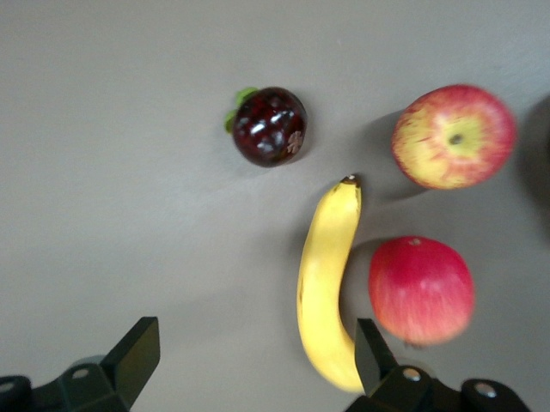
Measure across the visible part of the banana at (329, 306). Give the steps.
True span: about 16.6 cm
Edges: (328, 191), (330, 382)
Span in the image = sqrt((330 - 328)^2 + (382 - 191)^2) = 191 px
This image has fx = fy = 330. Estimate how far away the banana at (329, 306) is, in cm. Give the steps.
Depth = focal length * true span / span in the image = 330 * 16.6 / 191 = 28.7 cm
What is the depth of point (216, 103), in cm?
29.4
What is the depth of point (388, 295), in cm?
24.6
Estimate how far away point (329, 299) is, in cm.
27.1
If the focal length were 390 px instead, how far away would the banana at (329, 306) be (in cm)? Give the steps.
Depth = focal length * true span / span in the image = 390 * 16.6 / 191 = 33.9 cm
